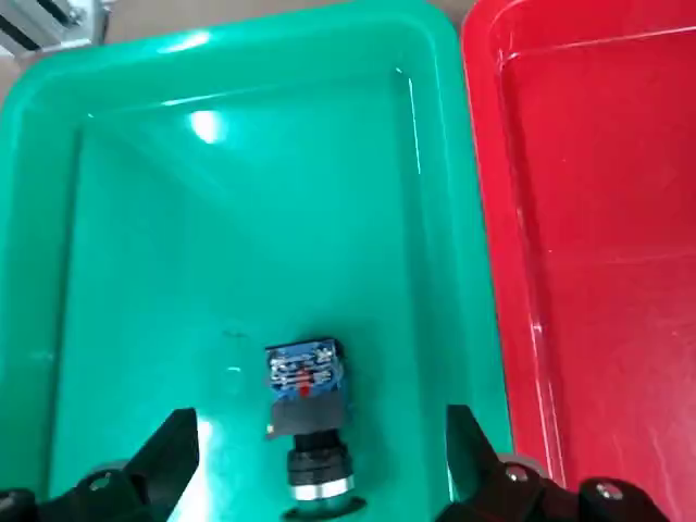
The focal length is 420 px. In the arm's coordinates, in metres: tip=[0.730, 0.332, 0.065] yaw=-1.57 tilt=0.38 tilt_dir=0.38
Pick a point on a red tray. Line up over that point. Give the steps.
Red tray: pixel (583, 84)
Going straight down, the gripper lands at: (340, 403)
Offset right in the picture ≈ 0.129 m
Offset up in the picture ≈ 0.163 m
Picture right, in the arm's axes = (cos(yaw), sin(yaw)) = (cos(-1.57), sin(-1.57)) = (0.001, -1.000)
Picture up, in the arm's axes = (-sin(yaw), cos(yaw)) = (1.000, 0.001)
Move = offset right · picture right + offset up · picture up = 0.129 · (0.001, -1.000) + 0.163 · (1.000, 0.001) = (0.163, -0.129) m
New position = tip + move = (0.730, 0.332) + (0.163, -0.129) = (0.893, 0.203) m
Length of the move = √(0.163² + (-0.129)²) = 0.208 m
Lined up before the move (within 0.02 m)? 0.208 ≥ 0.02, so no
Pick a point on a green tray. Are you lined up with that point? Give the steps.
Green tray: pixel (223, 193)
Going straight down, the gripper lands at: (340, 403)
Offset right in the picture ≈ -0.073 m
Offset up in the picture ≈ 0.114 m
Picture right, in the arm's axes = (cos(yaw), sin(yaw)) = (cos(-1.57), sin(-1.57)) = (0.001, -1.000)
Picture up, in the arm's axes = (-sin(yaw), cos(yaw)) = (1.000, 0.001)
Move = offset right · picture right + offset up · picture up = -0.073 · (0.001, -1.000) + 0.114 · (1.000, 0.001) = (0.114, 0.073) m
New position = tip + move = (0.730, 0.332) + (0.114, 0.073) = (0.844, 0.405) m
Length of the move = √(0.114² + 0.073²) = 0.135 m
Lined up (within 0.02 m)? 0.135 ≥ 0.02, so no
